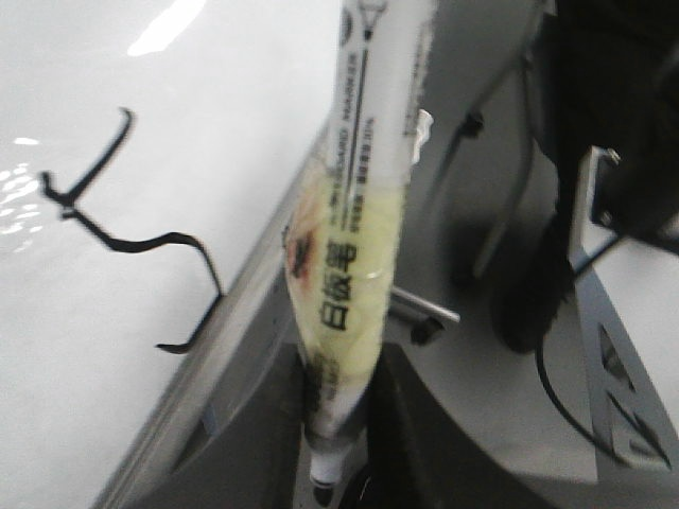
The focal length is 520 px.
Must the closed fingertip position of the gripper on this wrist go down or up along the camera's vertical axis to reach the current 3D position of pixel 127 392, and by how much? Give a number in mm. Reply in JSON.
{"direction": "down", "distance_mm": 29}

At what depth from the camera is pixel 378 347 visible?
4.04 inches

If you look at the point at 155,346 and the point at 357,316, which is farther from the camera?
the point at 155,346

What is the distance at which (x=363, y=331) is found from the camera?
0.316ft

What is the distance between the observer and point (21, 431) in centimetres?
17.6

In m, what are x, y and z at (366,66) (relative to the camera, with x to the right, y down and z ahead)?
(0.004, -0.023, 0.072)

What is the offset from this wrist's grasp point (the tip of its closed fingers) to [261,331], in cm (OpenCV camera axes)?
(-3.7, 1.4, 13.3)

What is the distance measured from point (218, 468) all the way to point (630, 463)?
520 millimetres

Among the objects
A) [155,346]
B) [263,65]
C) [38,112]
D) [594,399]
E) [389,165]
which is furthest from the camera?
[594,399]

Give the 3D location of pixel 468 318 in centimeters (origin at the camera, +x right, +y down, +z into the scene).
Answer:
(30.2, 20.0, 123.4)

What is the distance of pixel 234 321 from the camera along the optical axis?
0.241m

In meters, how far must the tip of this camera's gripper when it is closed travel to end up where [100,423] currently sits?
0.125

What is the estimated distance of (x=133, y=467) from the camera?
203 millimetres

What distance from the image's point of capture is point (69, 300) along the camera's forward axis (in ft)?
0.625

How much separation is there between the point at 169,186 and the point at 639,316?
37.7cm

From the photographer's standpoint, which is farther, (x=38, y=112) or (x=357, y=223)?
(x=38, y=112)

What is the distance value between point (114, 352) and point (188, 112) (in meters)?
0.106

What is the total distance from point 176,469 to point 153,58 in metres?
0.170

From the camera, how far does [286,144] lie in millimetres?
281

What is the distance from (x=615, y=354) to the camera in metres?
0.436

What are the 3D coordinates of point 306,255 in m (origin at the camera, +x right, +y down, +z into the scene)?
(-0.006, 0.004, 0.097)

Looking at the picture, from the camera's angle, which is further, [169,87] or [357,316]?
[169,87]

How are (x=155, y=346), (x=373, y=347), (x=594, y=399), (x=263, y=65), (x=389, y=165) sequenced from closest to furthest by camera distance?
1. (x=389, y=165)
2. (x=373, y=347)
3. (x=155, y=346)
4. (x=263, y=65)
5. (x=594, y=399)

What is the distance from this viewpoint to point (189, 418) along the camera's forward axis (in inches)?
8.67

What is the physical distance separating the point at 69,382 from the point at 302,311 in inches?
5.07

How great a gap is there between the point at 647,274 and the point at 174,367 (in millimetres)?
381

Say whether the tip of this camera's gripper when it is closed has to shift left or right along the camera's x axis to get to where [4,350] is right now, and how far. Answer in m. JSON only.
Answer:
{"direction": "left", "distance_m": 0.110}
